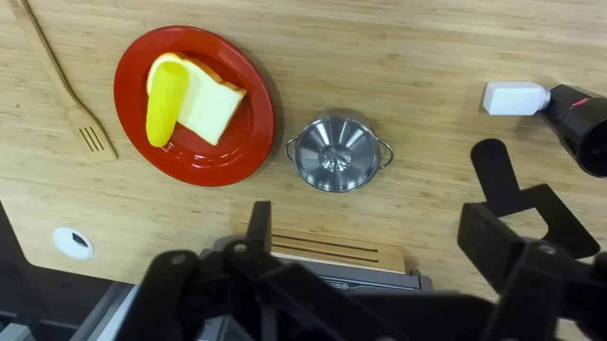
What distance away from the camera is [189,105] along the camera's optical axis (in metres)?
0.519

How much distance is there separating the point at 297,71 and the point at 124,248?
55.7 centimetres

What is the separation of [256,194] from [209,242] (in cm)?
16.9

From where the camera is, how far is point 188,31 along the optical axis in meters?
0.468

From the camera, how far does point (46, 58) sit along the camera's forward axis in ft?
1.755

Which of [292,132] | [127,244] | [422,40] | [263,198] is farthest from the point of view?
[127,244]

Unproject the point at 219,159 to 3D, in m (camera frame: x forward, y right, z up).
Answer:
(0.583, -0.140, 0.021)

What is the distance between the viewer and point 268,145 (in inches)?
21.41

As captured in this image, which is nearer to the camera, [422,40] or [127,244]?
[422,40]

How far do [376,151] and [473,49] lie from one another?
17.6 centimetres

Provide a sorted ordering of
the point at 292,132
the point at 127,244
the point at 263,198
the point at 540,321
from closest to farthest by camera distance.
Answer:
the point at 540,321 → the point at 292,132 → the point at 263,198 → the point at 127,244

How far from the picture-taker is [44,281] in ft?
8.358

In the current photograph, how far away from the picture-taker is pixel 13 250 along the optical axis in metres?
2.404

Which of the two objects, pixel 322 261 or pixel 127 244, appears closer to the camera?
pixel 322 261

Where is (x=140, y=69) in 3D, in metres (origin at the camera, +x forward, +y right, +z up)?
(0.513, -0.239, 0.151)

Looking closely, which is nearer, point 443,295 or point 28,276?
point 443,295

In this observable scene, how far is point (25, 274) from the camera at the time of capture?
8.352ft

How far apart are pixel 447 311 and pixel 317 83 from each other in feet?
1.446

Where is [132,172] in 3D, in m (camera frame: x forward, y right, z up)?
(0.643, -0.316, 0.000)

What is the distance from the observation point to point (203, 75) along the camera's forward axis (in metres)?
0.483

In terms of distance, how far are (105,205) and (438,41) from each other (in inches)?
26.31

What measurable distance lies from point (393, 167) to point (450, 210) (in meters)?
0.124

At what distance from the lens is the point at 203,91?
1.644 feet
